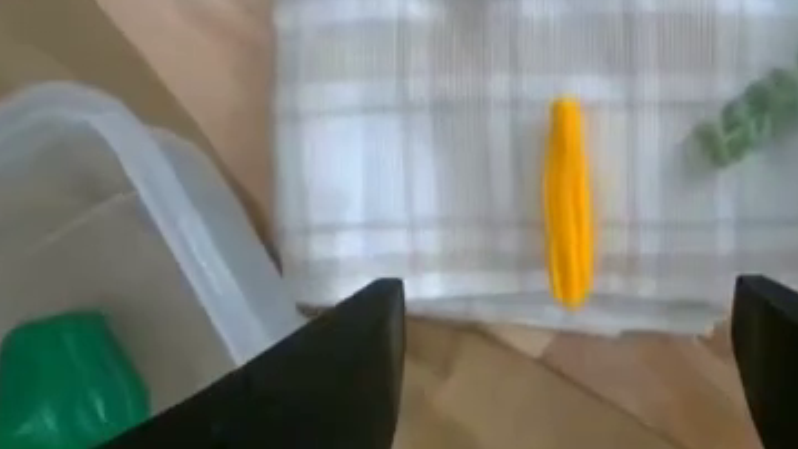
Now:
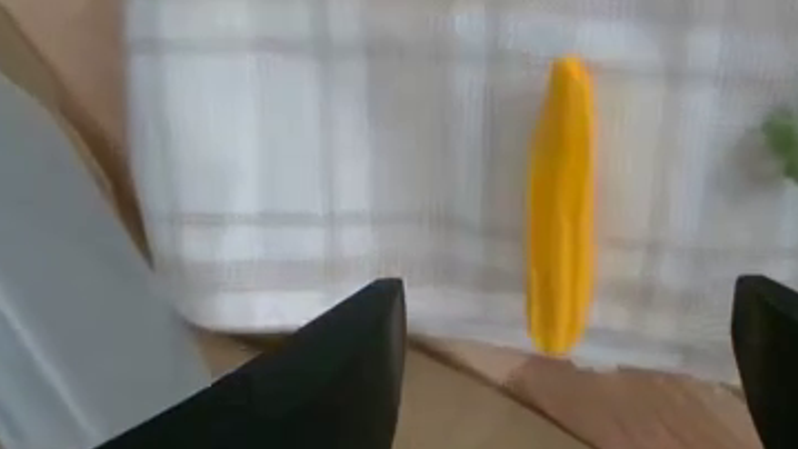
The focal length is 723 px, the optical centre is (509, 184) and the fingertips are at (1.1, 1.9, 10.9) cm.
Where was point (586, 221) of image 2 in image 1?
[585, 211]
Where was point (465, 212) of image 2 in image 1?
[503, 211]
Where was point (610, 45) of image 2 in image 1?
[588, 91]
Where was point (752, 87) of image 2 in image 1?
[683, 110]
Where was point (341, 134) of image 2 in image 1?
[417, 164]
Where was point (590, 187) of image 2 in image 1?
[585, 187]
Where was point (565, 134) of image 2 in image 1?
[565, 152]
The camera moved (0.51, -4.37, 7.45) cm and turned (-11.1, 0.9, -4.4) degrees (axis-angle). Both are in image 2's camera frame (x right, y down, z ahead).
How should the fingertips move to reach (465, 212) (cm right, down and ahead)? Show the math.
Match in image 1: (503, 211)
Lens distortion: small
Without the rotation = (503, 211) rotated by (11.1, -0.9, 4.4) degrees = (495, 69)
Parallax in y = 69 − 212 = -143 px
Pixels from centre = 69 − 184 = -115 px
Depth = (focal length × move down − pixels from centre × move ahead) ÷ parallax = (723 × (-4.37) − (-115) × 7.45) ÷ (-143) = (-3159.51 − (-856.75)) ÷ (-143) = -2302.76 ÷ (-143) = 16.1 cm
Right of the camera = (x − centre x) × depth ÷ focal length = (465 − 509) × 16.1 ÷ 723 = -1.0 cm
Down from the camera = (y − centre y) × depth ÷ focal length = (212 − 184) × 16.1 ÷ 723 = 0.6 cm
Offset = (right, down, depth) − fingertips = (-1.0, 0.6, 16.1) − (1.1, 1.9, 10.9) = (-2.1, -1.3, 5.2) cm
Between the fingers? no
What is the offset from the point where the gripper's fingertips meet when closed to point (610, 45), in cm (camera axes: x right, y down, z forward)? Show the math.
Match in image 1: (588, 91)
Lens distortion: small
Without the rotation = (588, 91) rotated by (11.1, -0.9, 4.4) degrees = (592, -50)
Parallax in y = -50 − 45 = -95 px
Pixels from centre = -50 − 184 = -234 px
Depth = (focal length × move down − pixels from centre × move ahead) ÷ parallax = (723 × (-4.37) − (-234) × 7.45) ÷ (-95) = (-3159.51 − (-1743.3)) ÷ (-95) = -1416.21 ÷ (-95) = 14.9 cm
Right of the camera = (x − centre x) × depth ÷ focal length = (610 − 509) × 14.9 ÷ 723 = 2.1 cm
Down from the camera = (y − centre y) × depth ÷ focal length = (45 − 184) × 14.9 ÷ 723 = -2.9 cm
Offset = (right, down, depth) − fingertips = (2.1, -2.9, 14.9) − (1.1, 1.9, 10.9) = (1.0, -4.8, 4.0) cm
Between the fingers? no
